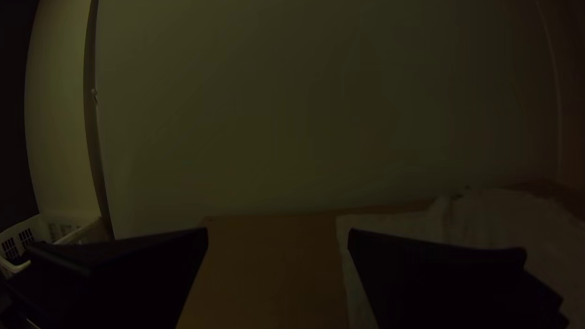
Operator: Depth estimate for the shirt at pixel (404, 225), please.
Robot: Approx. 0.417 m.
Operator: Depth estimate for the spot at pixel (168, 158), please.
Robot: Approx. 0.569 m.
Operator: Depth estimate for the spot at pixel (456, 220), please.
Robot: Approx. 0.393 m.
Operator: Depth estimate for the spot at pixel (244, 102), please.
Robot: Approx. 0.547 m.
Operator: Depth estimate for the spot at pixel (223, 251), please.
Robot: Approx. 0.381 m.
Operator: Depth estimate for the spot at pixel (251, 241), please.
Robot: Approx. 0.411 m.
